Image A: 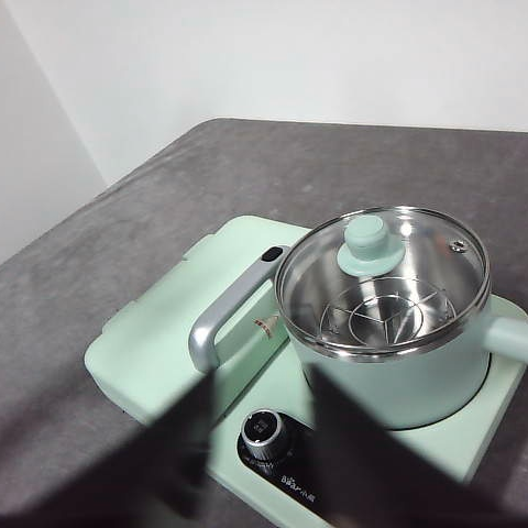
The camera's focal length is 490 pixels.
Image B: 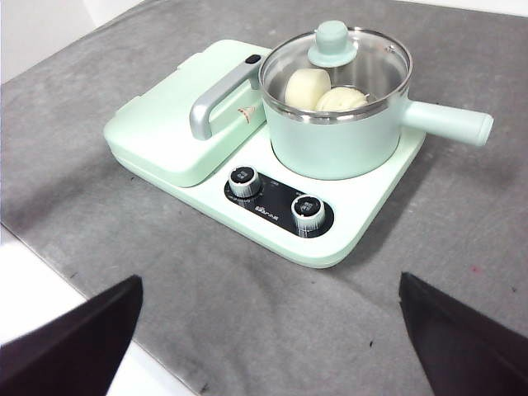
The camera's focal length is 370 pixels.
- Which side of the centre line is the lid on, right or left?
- right
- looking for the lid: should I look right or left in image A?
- right
